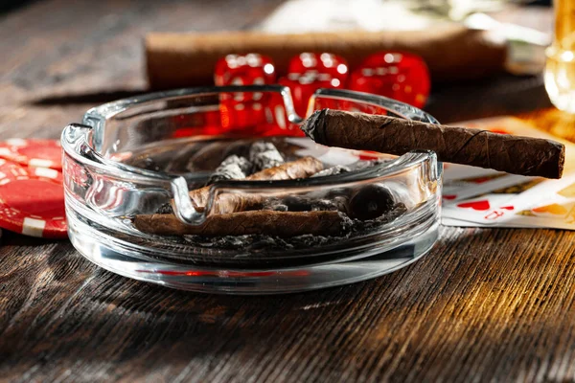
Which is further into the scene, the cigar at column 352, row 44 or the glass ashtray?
the cigar

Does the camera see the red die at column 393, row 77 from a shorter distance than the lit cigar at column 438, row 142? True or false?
false

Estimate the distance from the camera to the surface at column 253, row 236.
29.5cm

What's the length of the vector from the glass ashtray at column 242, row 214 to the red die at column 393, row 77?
16.3cm

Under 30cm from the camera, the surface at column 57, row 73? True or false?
false

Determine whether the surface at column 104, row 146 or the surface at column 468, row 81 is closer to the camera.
the surface at column 104, row 146

